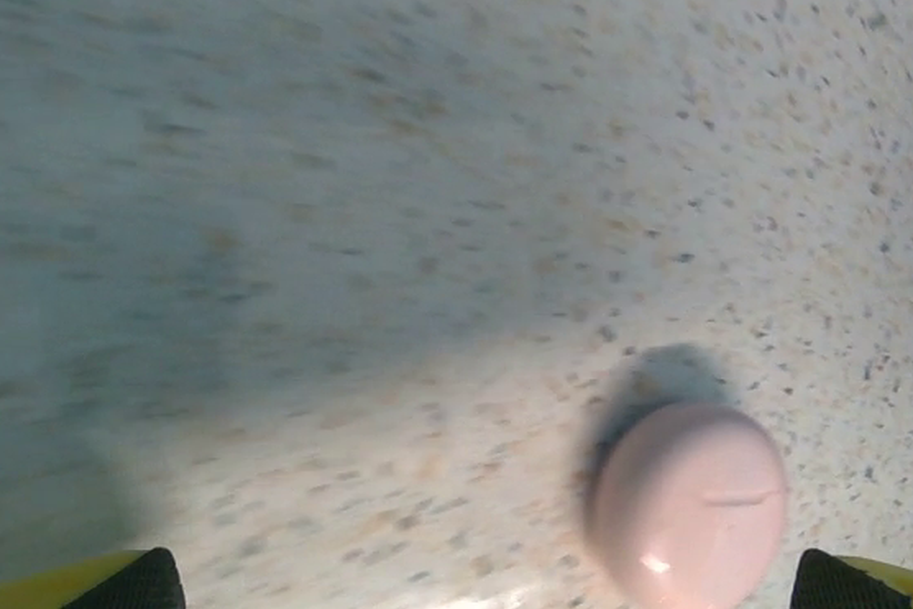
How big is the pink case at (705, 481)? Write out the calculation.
Physical size ≈ 4.7 cm
Opposite edges: (636, 600), (744, 416)
Size in pixels = sqrt((744 - 636)^2 + (600 - 416)^2) = 213 px
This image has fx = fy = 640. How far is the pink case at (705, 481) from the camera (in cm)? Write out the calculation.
Depth = focal length * physical size / size in pixels = 640 * 4.7 / 213 = 14.1 cm
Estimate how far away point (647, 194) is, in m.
0.142
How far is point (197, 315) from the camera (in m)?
0.104
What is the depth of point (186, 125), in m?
0.100
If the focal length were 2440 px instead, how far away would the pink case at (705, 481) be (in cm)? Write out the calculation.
Depth = focal length * physical size / size in pixels = 2440 * 4.7 / 213 = 53.8 cm
